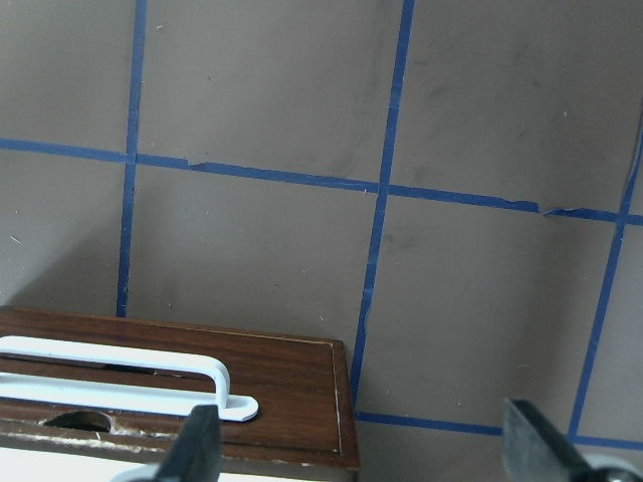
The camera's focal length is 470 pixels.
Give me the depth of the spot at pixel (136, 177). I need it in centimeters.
44.2
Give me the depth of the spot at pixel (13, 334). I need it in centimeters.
39.6
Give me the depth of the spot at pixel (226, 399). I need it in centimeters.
32.0
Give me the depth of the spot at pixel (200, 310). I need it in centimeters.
46.3
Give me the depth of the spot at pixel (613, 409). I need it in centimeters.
47.9
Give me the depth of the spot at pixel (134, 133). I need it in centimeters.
43.6
